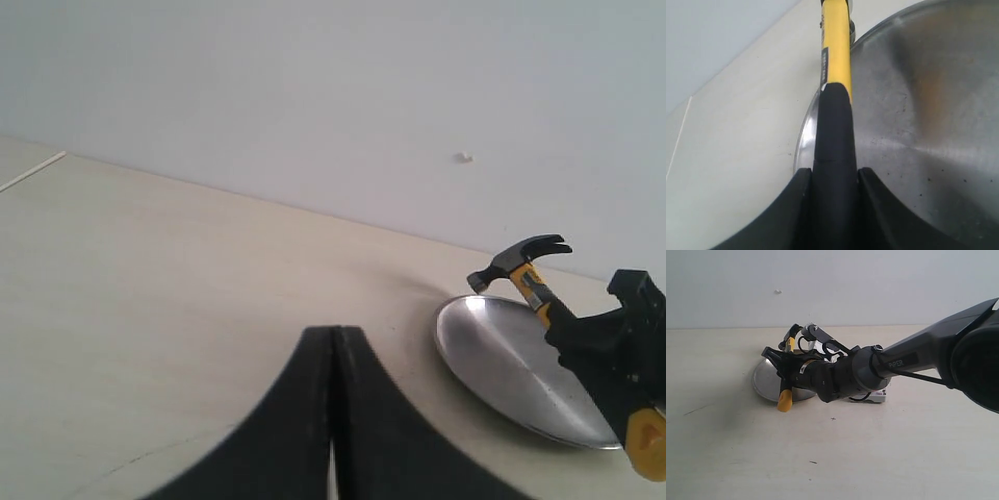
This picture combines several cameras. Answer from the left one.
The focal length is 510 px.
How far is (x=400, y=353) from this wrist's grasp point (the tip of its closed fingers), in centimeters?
37.4

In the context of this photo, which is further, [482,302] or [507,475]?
[482,302]

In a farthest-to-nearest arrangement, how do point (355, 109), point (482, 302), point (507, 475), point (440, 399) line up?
point (355, 109) > point (482, 302) > point (440, 399) > point (507, 475)

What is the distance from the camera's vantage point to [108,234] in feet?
1.84

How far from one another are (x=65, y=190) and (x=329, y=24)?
1.243 feet

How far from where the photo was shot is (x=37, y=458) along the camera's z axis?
30.9 centimetres

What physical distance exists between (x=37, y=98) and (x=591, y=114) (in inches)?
28.58

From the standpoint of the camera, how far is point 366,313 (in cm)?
52.6

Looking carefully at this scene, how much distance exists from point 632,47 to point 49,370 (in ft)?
2.26

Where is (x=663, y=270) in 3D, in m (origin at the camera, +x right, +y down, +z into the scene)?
(0.486, 0.063, 0.757)

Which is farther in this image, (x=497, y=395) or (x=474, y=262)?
(x=474, y=262)

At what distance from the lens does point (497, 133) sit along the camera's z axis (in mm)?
675

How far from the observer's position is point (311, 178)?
2.373ft

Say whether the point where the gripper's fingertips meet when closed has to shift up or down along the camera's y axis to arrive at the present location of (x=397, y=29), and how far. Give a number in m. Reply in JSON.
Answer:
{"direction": "up", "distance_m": 0.270}

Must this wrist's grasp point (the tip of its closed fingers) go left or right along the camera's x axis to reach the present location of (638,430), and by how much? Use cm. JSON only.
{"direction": "right", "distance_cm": 17.9}

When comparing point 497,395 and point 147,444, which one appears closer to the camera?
point 147,444

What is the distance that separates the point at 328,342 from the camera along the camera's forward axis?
0.11m

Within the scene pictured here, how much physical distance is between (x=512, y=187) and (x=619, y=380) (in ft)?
1.38

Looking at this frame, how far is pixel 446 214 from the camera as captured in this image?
0.74m

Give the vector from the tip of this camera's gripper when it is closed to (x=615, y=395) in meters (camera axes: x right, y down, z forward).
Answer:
(0.176, 0.073, 0.203)

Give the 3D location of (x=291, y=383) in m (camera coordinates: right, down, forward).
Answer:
(-0.007, 0.027, 0.089)

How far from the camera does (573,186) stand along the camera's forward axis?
0.70m

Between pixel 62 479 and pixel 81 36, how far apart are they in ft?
1.78

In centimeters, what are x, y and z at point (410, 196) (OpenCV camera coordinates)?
(11.3, -4.3, 72.7)

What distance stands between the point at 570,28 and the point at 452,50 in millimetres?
138

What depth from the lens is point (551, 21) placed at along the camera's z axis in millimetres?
608

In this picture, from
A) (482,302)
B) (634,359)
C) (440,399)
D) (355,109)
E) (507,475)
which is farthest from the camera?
(355,109)
